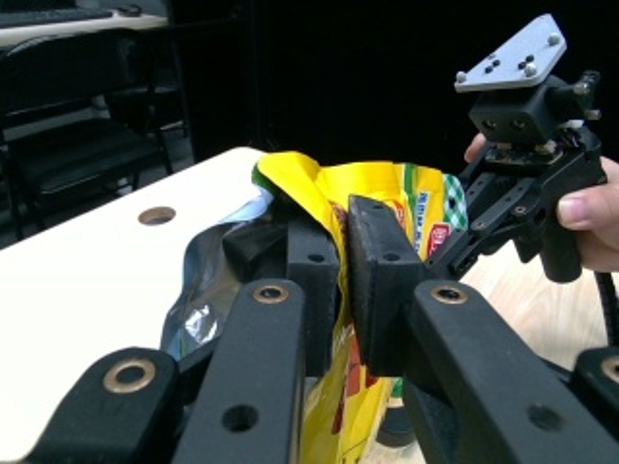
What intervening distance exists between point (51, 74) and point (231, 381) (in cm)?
123.6

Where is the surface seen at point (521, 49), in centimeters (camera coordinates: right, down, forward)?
(11.9, -10.3, 23.5)

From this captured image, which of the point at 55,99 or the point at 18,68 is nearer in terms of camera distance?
the point at 18,68

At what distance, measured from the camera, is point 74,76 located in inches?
42.47

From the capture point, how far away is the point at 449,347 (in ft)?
0.204

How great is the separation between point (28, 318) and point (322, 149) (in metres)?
1.248

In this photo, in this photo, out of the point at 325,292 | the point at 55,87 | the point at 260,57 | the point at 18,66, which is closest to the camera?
the point at 325,292

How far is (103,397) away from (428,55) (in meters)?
1.279

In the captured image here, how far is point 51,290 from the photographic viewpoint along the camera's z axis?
17.10 inches

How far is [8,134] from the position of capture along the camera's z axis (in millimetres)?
1362

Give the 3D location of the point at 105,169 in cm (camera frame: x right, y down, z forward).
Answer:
(-57.7, -17.8, 118.1)

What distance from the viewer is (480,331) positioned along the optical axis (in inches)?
2.56

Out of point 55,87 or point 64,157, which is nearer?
point 55,87

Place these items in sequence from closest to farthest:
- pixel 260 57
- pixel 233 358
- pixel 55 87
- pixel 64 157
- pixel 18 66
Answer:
pixel 233 358 < pixel 18 66 < pixel 55 87 < pixel 64 157 < pixel 260 57

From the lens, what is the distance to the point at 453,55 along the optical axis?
1.129 metres

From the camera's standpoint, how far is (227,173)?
2.189ft

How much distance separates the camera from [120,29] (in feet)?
3.657

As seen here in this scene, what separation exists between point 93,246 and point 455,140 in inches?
41.15

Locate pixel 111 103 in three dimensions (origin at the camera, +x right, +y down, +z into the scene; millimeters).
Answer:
(-777, -504, 1635)

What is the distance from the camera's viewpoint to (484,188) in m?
0.248

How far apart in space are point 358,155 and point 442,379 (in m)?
1.437

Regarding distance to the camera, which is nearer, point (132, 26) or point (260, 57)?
point (132, 26)
